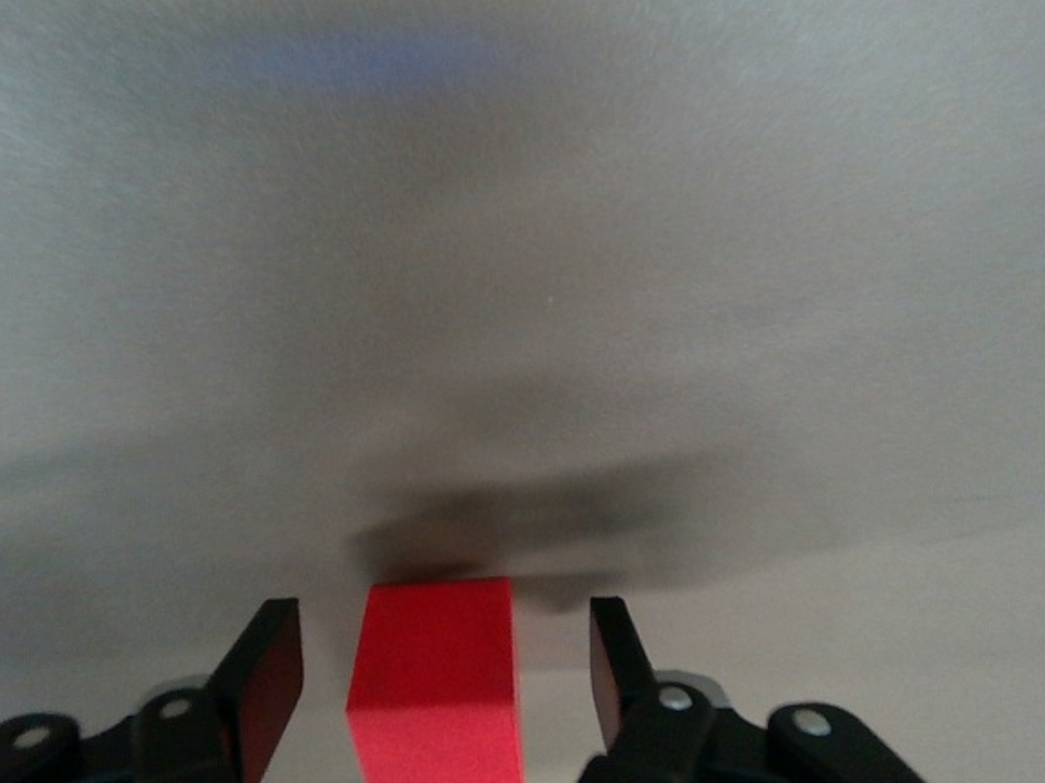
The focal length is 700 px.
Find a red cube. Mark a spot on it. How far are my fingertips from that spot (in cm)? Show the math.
Where the fingertips would meet: at (443, 624), depth ≈ 16.4 cm
Red cube: at (435, 684), depth ≈ 14.6 cm
Ahead = object depth − fingertip depth = 14.6 − 16.4 = -1.8 cm
Right of the fingertips ≈ -0.1 cm
Down from the fingertips ≈ 0.6 cm
Distance = √(ahead² + right² + down²) = √((-1.8)² + (-0.1)² + 0.6²) = 1.9 cm
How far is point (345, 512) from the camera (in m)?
0.158
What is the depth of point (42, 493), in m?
0.156
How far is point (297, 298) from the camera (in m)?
0.133
